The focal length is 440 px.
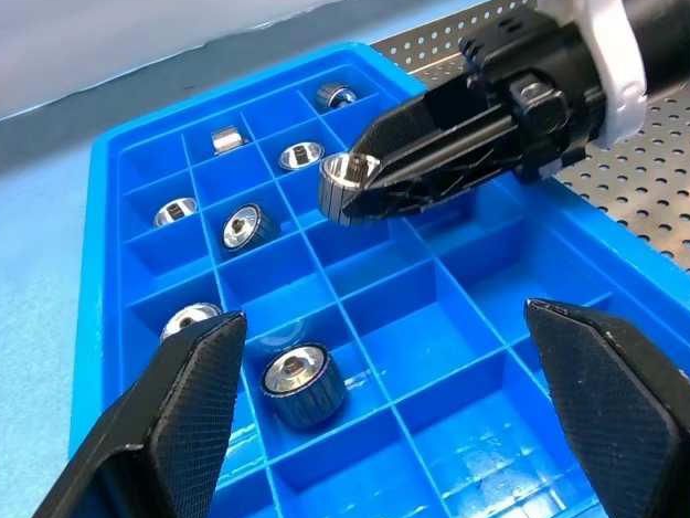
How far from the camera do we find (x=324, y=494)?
0.18 m

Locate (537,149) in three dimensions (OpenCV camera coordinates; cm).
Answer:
(7.1, -4.0, 15.9)

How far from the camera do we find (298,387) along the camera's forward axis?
18.2 centimetres

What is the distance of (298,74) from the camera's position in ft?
1.02

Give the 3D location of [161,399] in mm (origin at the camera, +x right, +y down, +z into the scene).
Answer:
(-28, 22, 66)

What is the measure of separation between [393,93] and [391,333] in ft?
0.50

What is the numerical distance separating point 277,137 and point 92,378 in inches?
7.12

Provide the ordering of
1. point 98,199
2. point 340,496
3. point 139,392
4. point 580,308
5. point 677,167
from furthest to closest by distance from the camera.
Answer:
point 677,167
point 98,199
point 340,496
point 580,308
point 139,392

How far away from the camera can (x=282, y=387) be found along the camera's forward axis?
0.18 metres

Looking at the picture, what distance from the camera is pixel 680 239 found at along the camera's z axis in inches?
11.76

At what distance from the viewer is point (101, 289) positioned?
0.20 metres

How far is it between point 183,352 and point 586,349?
0.242ft

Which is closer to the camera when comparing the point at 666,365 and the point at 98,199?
the point at 666,365

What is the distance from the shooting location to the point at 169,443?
0.06 meters

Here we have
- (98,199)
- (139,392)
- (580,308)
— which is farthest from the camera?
(98,199)

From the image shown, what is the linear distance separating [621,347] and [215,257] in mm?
198

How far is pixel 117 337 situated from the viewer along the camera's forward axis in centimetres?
19.0

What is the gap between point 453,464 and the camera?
7.00 inches

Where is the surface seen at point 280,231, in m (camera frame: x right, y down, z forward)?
(-0.039, -0.017, 0.265)

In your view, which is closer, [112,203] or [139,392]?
[139,392]

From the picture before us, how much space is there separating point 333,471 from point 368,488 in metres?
0.02

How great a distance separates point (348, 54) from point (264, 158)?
0.338 feet

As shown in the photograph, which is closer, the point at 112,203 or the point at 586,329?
the point at 586,329
